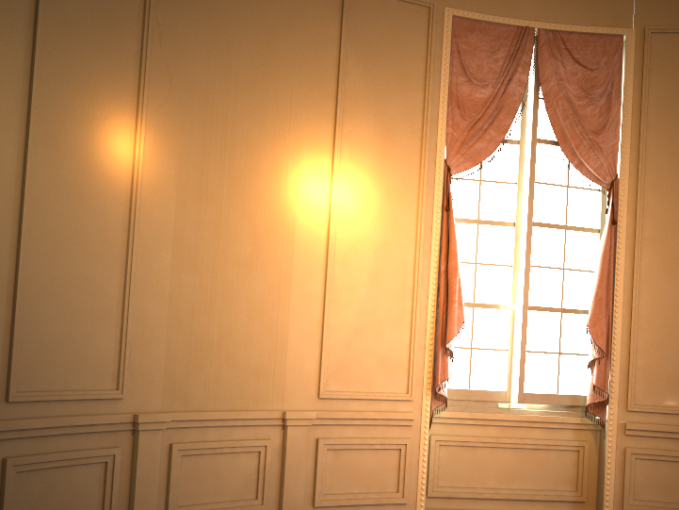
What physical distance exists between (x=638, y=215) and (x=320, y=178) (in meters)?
2.31

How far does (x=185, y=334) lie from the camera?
4977 millimetres

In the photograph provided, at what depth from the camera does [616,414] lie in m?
5.79

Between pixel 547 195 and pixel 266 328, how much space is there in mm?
2346

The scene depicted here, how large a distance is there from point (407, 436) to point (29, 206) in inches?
112

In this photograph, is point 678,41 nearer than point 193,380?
No

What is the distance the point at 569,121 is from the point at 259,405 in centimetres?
301

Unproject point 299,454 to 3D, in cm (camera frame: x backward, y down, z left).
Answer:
(-535, 128, 25)

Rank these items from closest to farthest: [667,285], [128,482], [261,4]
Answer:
[128,482] < [261,4] < [667,285]

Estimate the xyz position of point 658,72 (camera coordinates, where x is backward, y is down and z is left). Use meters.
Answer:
(-6.01, -1.34, -2.33)

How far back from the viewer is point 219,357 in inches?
202

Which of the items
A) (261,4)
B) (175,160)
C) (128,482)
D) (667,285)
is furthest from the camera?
(667,285)

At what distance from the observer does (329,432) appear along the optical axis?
5.51 m

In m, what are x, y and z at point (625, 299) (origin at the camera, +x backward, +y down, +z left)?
(-5.87, 0.31, -2.07)

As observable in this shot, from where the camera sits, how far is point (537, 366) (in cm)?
600

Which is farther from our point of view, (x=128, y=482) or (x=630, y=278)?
(x=630, y=278)

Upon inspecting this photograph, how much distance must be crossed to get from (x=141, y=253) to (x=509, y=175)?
2823mm

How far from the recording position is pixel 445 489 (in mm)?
5950

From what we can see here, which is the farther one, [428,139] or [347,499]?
[428,139]

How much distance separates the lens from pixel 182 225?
499cm

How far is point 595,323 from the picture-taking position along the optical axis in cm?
580

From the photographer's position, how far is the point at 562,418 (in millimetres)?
6005

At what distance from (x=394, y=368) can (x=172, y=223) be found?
1800 millimetres
